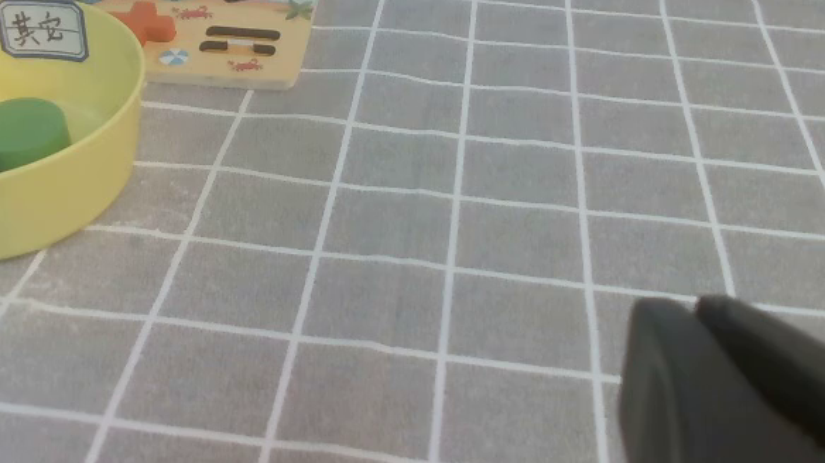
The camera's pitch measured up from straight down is 46 degrees.
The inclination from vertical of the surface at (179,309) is 90 degrees.
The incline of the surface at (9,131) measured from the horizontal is 1 degree.
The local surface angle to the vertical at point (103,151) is 12 degrees.
